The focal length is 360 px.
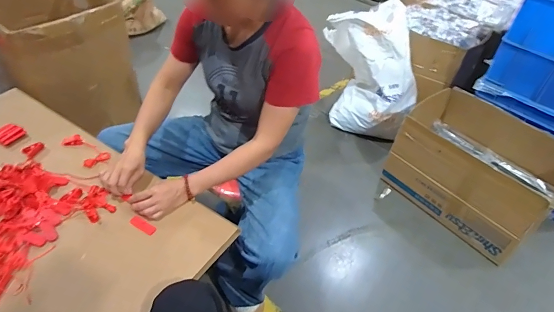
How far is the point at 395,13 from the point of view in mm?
1585

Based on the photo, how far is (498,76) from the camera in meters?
1.362

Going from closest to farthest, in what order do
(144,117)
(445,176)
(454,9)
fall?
(144,117)
(445,176)
(454,9)

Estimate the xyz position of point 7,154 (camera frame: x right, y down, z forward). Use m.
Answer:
(-0.681, -0.003, 0.925)

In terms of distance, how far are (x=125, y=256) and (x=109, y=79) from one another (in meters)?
0.738

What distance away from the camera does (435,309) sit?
1130 millimetres

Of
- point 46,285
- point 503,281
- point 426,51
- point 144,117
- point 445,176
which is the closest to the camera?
point 46,285

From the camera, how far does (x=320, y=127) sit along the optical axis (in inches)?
67.72

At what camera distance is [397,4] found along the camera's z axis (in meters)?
1.649

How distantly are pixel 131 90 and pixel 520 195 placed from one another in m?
1.345

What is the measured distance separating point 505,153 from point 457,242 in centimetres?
40.4

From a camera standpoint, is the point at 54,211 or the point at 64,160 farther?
the point at 64,160

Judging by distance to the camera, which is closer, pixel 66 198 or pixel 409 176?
pixel 66 198

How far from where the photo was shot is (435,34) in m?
1.643

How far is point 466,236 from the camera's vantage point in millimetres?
1294

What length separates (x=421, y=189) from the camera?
137.6 centimetres

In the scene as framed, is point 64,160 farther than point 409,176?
No

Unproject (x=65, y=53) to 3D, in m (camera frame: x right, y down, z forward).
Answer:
(-0.641, -0.311, 1.106)

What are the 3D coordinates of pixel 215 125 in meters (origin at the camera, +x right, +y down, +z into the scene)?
(-0.176, -0.089, 1.044)

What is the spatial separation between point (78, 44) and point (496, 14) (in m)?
1.849

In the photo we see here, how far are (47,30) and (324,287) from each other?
113.8 centimetres

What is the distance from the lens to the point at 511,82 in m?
1.341

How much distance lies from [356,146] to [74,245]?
1.226 metres
